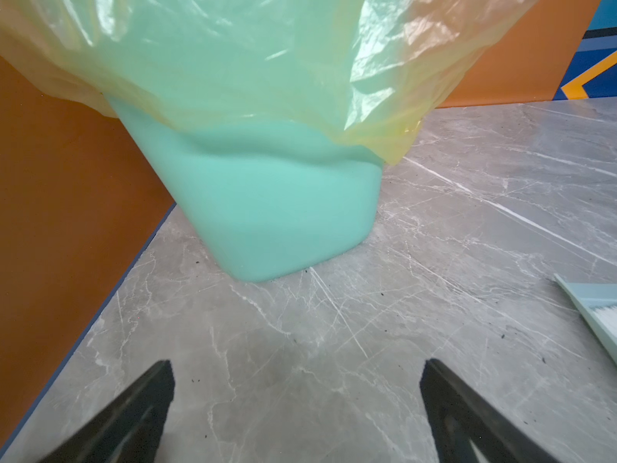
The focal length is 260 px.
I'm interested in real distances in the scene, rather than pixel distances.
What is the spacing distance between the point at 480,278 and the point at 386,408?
13.8 centimetres

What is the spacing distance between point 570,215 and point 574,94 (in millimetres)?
319

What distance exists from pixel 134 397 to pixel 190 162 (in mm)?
118

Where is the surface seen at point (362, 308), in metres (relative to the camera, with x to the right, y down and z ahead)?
(0.048, 0.065, 0.237)

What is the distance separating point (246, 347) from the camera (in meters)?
0.226

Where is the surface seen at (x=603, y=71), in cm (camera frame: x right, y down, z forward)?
(46.4, -23.6, 42.3)

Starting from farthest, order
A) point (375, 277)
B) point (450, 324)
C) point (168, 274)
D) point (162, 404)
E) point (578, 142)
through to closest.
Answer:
point (578, 142), point (168, 274), point (375, 277), point (450, 324), point (162, 404)

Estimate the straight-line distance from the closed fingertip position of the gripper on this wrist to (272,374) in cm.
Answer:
13.1

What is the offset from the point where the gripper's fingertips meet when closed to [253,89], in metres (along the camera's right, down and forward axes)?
(-0.018, -0.103, 0.009)

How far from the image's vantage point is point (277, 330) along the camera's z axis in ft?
0.763

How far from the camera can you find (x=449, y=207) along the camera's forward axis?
303mm

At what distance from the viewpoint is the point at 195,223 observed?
203 mm

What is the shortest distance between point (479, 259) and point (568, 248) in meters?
0.079

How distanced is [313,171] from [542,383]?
0.208 metres

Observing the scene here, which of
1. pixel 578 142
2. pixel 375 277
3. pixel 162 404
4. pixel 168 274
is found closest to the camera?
pixel 162 404

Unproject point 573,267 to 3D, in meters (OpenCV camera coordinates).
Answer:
(0.233, 0.029, 0.239)

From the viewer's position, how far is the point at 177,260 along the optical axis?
30.1 cm

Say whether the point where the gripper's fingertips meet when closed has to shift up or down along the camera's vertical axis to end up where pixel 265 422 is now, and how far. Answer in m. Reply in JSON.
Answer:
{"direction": "down", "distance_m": 0.080}

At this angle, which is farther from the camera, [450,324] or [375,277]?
[375,277]

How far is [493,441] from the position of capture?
65 mm

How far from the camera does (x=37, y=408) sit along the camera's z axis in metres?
0.215

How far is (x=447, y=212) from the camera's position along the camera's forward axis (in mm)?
300

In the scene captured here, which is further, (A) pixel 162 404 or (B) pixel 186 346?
(B) pixel 186 346

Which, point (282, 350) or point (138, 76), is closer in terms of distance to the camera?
point (138, 76)

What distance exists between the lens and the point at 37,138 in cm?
23.7

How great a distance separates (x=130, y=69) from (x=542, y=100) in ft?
2.028

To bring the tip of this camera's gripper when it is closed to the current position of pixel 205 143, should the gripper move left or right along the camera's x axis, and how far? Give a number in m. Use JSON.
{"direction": "left", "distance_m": 0.054}
